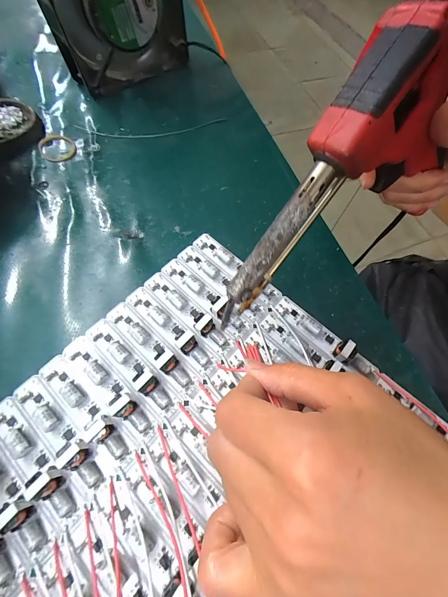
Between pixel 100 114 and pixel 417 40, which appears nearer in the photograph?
pixel 417 40

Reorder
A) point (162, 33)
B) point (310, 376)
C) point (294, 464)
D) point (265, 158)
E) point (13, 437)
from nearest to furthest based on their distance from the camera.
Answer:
point (294, 464) < point (310, 376) < point (13, 437) < point (265, 158) < point (162, 33)

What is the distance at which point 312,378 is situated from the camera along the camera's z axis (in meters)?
0.137

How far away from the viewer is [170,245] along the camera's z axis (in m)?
0.218

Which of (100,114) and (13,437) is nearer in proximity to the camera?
(13,437)

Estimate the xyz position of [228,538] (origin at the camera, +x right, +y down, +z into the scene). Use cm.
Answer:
(0.3, 9.2, 12.8)

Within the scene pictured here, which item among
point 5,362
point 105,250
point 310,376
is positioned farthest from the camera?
point 105,250

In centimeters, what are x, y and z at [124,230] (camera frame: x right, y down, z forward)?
(-7.4, -5.4, 22.4)

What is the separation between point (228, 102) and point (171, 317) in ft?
0.770

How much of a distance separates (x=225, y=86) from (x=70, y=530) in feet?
1.234

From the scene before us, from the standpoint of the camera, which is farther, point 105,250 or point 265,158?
point 265,158

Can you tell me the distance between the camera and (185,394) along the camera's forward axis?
0.586 ft

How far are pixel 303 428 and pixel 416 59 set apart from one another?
161mm

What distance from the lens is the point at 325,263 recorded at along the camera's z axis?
0.208 metres

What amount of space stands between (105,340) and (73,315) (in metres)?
0.029

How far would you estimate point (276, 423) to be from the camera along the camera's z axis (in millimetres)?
107

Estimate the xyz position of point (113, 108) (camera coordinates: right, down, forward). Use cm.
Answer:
(-11.1, -19.7, 28.8)

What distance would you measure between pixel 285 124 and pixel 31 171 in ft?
4.489

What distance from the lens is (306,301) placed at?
19.8cm

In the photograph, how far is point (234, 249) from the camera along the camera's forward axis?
0.215m

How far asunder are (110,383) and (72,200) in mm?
147

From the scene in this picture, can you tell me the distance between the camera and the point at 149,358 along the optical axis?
18.7 cm

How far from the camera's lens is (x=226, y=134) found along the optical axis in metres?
0.267
